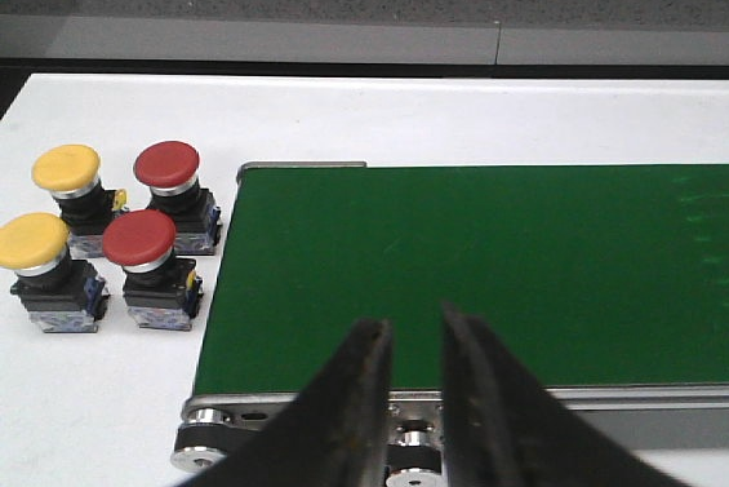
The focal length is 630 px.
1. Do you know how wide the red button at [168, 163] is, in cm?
3.7
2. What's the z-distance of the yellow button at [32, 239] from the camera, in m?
0.340
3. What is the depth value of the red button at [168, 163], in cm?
38.3
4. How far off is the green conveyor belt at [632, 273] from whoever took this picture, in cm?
34.0
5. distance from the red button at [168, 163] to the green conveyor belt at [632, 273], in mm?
276
